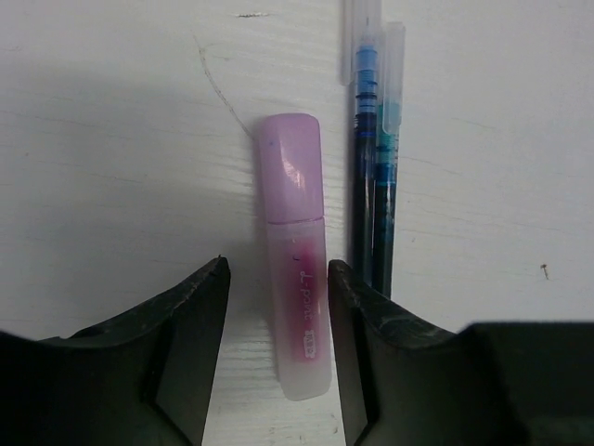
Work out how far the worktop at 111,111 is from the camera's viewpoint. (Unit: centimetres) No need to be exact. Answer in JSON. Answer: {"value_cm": 13}
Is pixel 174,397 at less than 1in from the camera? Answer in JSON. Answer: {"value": false}
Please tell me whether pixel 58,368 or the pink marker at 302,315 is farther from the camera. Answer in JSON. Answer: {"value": "pink marker at 302,315"}
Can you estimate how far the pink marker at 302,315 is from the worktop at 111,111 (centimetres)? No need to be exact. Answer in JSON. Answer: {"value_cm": 11}
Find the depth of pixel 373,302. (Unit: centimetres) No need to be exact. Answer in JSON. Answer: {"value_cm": 10}
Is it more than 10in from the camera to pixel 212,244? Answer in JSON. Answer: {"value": false}
